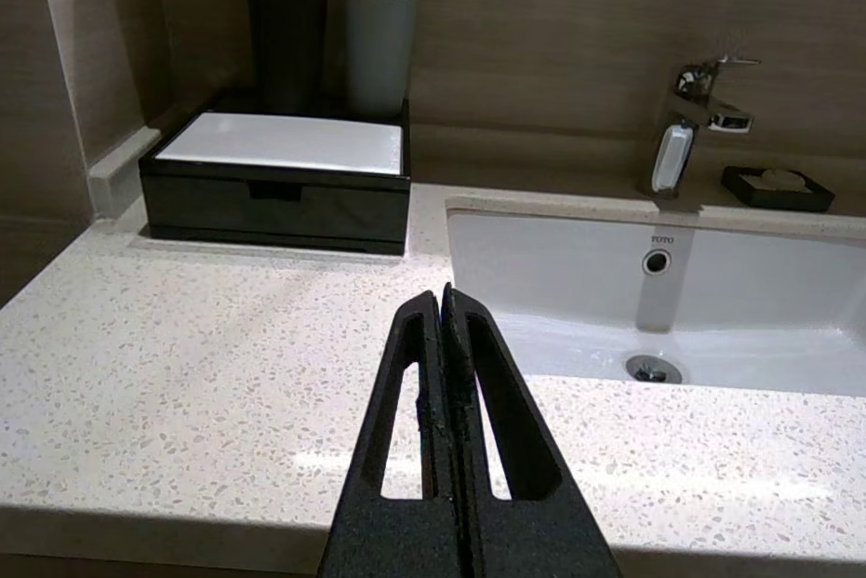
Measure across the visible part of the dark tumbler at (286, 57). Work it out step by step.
Physical size ≈ 6.7 cm
Edges: (254, 57), (323, 57)
Size in the image = 323 - 254 = 69 px
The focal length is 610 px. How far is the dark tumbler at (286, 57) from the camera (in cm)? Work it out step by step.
Depth = focal length · physical size / size in the image = 610 · 6.7 / 69 = 59.2 cm
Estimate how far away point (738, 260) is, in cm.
65.6
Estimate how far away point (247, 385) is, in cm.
36.3
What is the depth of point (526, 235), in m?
0.650
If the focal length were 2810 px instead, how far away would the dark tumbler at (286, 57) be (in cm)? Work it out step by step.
Depth = focal length · physical size / size in the image = 2810 · 6.7 / 69 = 272.9 cm
